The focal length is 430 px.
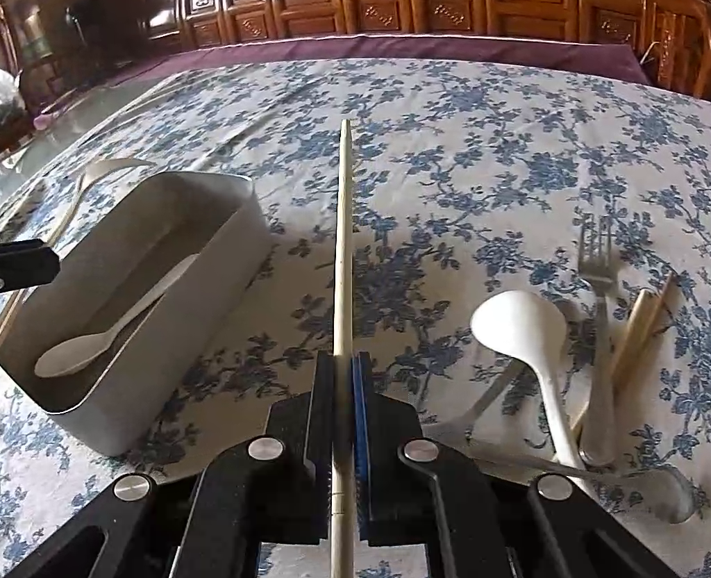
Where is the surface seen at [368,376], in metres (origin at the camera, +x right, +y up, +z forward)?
(0.003, -0.023, 0.111)

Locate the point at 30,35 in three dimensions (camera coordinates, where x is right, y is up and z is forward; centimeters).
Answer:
(-148.2, 112.9, 125.9)

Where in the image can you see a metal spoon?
(633,481)

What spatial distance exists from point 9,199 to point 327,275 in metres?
0.57

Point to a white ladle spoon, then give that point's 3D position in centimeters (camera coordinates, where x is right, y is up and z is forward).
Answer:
(525, 334), at (8.9, -2.5, 21.2)

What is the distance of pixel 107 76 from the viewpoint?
4.613 ft

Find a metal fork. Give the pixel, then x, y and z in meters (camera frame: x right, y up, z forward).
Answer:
(598, 320), at (0.147, -0.021, 0.229)

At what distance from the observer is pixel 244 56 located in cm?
114.9

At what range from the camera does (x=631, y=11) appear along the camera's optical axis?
2.589ft

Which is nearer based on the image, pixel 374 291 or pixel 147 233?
pixel 374 291

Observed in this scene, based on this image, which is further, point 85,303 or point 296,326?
point 85,303

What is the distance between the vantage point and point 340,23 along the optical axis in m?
1.17

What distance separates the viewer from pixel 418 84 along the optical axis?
1.659 feet

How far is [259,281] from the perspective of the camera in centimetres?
29.8

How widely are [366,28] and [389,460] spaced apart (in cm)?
136.2

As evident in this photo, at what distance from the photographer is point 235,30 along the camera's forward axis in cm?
131.6

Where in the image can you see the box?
[234,236]

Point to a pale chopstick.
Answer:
(343,243)

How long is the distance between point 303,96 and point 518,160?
30.8 cm

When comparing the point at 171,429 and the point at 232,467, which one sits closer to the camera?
the point at 232,467

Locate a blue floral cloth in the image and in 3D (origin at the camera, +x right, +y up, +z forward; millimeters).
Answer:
(484,153), at (121, 125, 372)

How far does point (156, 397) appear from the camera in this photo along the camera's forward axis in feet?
0.74

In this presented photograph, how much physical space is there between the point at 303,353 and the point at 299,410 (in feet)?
0.51
